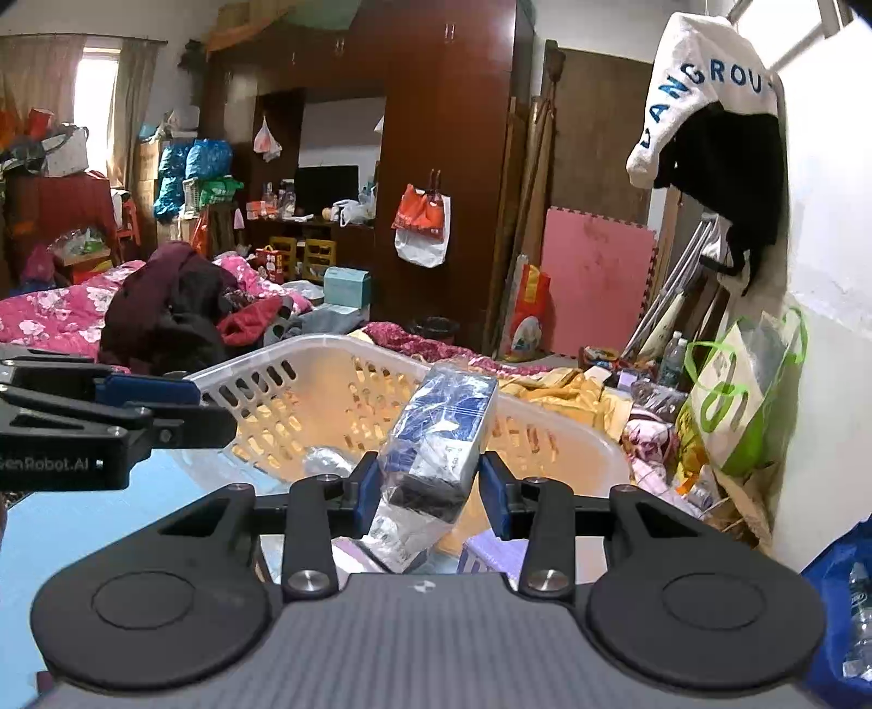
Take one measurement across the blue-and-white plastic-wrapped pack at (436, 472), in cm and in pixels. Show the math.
Physical size ≈ 3.1 cm
Edge pixels: (379, 455), (472, 483)
Size in pixels = √((472 - 379)² + (483 - 455)²) = 97 px
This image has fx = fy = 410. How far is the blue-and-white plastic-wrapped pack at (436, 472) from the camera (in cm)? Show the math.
Depth = focal length × physical size / size in pixels = 410 × 3.1 / 97 = 13.1 cm
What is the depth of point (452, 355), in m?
1.241
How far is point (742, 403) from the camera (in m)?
0.618
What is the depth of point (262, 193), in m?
2.809
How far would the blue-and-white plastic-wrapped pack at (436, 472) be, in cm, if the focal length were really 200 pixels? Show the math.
Depth = focal length × physical size / size in pixels = 200 × 3.1 / 97 = 6.4 cm
